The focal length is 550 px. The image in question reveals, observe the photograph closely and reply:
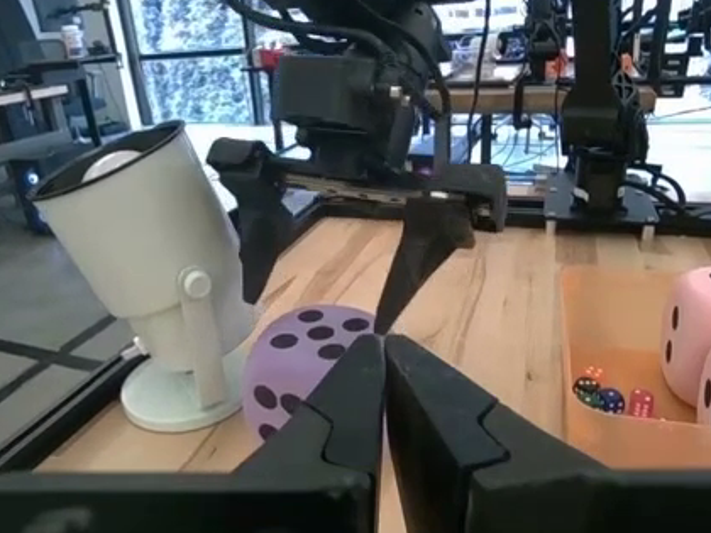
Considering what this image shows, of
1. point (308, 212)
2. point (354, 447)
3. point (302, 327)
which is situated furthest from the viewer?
point (308, 212)

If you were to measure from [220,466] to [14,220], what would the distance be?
3.96 metres

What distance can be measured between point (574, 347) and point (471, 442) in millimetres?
420

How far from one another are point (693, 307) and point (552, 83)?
164.9cm

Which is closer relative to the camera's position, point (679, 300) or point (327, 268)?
point (679, 300)

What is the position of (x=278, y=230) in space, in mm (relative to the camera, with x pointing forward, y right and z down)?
(351, -50, -23)

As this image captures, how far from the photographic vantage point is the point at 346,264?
0.63m

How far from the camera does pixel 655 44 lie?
6.246 feet

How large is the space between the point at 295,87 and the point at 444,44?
15.2 cm

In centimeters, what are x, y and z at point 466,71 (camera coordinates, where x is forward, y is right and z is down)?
(215.4, 43.4, -76.5)

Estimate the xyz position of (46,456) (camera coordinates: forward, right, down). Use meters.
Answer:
(0.365, -0.210, 0.129)

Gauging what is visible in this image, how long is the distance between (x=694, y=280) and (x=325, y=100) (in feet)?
0.93

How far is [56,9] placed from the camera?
3.60 metres

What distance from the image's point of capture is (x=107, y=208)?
1.038ft

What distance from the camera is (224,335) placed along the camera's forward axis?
38.1 cm

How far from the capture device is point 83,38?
368.0 centimetres

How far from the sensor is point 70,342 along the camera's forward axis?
214.6 centimetres

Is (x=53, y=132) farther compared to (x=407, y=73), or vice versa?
(x=53, y=132)

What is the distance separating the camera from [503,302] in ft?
1.75

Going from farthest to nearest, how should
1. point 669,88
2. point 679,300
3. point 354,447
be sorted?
point 669,88
point 679,300
point 354,447

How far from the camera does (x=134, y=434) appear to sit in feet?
1.26

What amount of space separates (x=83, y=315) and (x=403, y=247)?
2.40 m

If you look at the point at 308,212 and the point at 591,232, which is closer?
the point at 591,232
